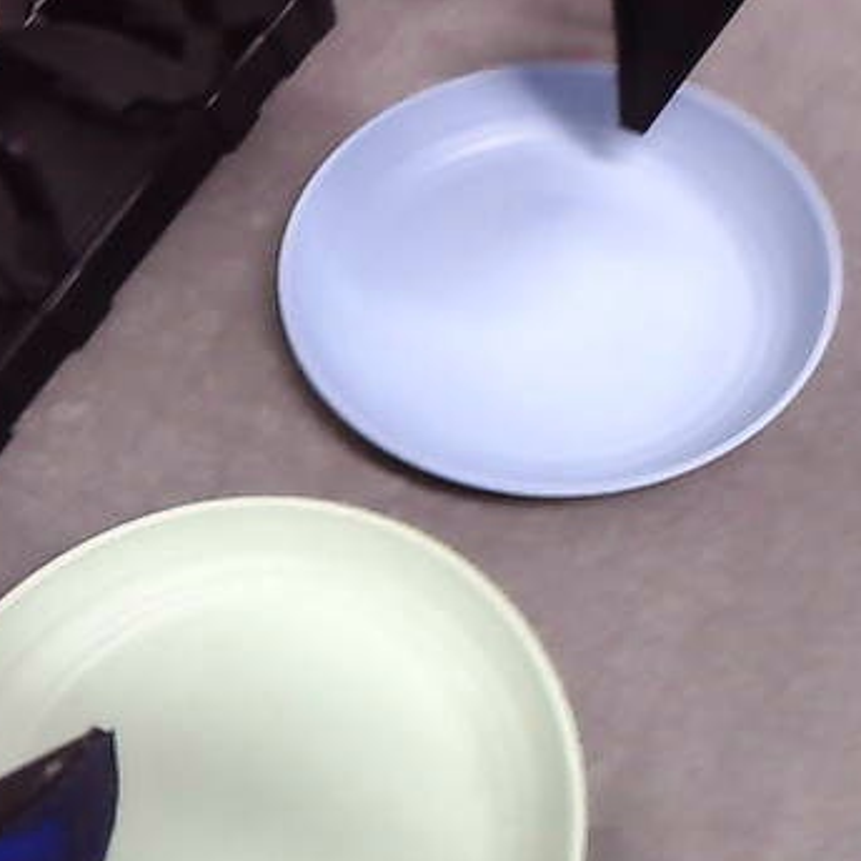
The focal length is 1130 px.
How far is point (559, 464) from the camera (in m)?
0.394
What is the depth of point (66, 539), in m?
0.392
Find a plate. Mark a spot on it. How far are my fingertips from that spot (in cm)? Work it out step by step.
Where the fingertips would meet: pixel (501, 761), depth ≈ 13.3 cm
Plate: pixel (551, 304), depth ≈ 42.9 cm
Forward = object depth - fingertip depth = 42.9 - 13.3 = 29.6 cm
Right of the fingertips ≈ 1.9 cm
Down from the fingertips ≈ -11.3 cm
Straight-line distance = sqrt(forward^2 + right^2 + down^2) = sqrt(29.6^2 + 1.9^2 + (-11.3)^2) = 31.7 cm
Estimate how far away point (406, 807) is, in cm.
33.9
